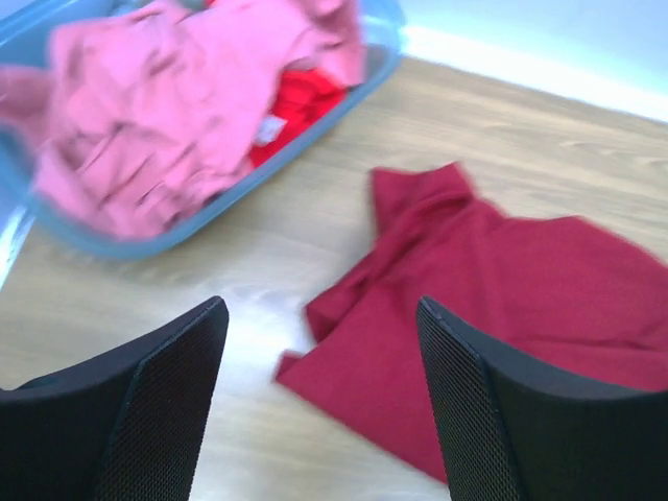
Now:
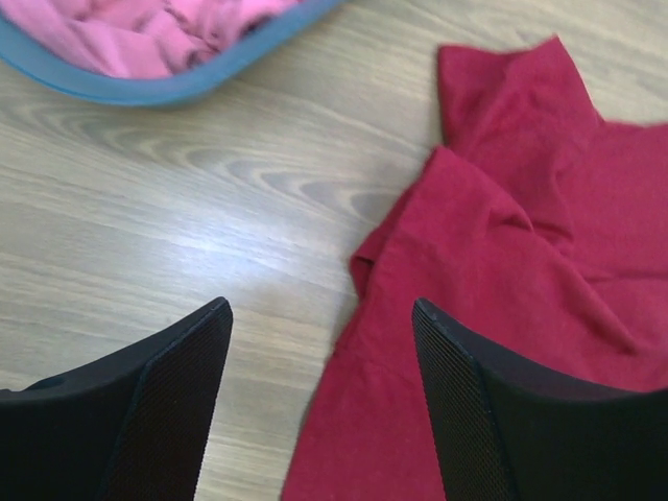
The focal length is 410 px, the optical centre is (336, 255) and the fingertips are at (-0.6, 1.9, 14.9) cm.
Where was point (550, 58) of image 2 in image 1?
[453, 174]
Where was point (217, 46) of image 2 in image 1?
[197, 206]
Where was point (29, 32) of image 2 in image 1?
[69, 222]
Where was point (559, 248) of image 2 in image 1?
[485, 313]
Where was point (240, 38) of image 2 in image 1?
[214, 197]
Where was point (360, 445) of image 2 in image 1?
out of view
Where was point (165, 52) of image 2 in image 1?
[159, 215]
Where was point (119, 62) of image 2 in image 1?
[127, 226]
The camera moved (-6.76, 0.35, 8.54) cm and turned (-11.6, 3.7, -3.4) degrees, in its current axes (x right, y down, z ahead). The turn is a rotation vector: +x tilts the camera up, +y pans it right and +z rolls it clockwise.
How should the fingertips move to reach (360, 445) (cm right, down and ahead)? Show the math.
Match in image 1: out of view, so can't triangulate
Depth ≈ 27.1 cm
Right of the camera = (x - centre x) · depth / focal length = (360 - 336) · 27.1 / 410 = 1.6 cm
Down from the camera = (y - centre y) · depth / focal length = (445 - 255) · 27.1 / 410 = 12.6 cm
Offset = (right, down, depth) - fingertips = (1.6, 12.6, 27.1) - (-0.6, 1.9, 14.9) = (2.2, 10.7, 12.2) cm
Would closing now pinch that exact spot? no
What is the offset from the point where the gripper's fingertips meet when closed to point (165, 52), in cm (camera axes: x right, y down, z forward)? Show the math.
Match in image 1: (159, 215)
Lens distortion: small
Corrected for the turn = (159, 215) rotated by (11.6, -3.7, 3.4) degrees = (123, 113)
Disparity in y = 113 - 52 = 61 px
Pixels from centre = 113 - 255 = -142 px
Depth = (focal length · move down - pixels from centre · move ahead) / disparity = (410 · 0.35 - (-142) · 8.54) / 61 = (143.5 - (-1212.68)) / 61 = 1356.18 / 61 = 22.2 cm
Right of the camera ≈ -9.4 cm
Down from the camera ≈ -11.2 cm
Offset = (right, down, depth) - fingertips = (-9.4, -11.2, 22.2) - (-0.6, 1.9, 14.9) = (-8.8, -13.1, 7.3) cm
Would closing now pinch that exact spot? no
